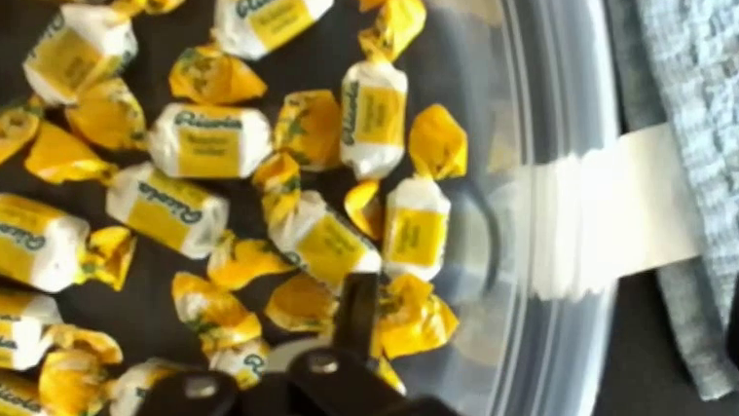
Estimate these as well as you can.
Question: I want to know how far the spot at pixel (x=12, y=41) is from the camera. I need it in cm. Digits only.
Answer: 16.5

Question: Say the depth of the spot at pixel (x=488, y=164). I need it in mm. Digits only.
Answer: 162

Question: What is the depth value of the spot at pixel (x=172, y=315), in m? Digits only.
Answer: 0.170

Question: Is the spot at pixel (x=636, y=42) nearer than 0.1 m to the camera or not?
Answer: No

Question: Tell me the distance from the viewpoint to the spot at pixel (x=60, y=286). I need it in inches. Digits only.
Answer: 6.3

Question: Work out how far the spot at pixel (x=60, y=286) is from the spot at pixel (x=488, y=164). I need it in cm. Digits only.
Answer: 9.8

